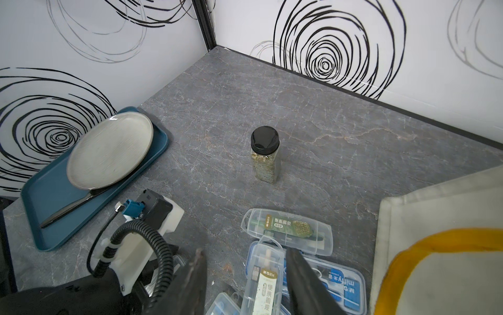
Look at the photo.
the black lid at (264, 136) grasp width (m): 0.041
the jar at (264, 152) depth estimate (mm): 255
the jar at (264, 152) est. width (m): 0.043
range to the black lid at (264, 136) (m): 0.259
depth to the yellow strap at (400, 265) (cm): 18.0
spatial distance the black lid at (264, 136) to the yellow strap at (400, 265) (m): 0.203
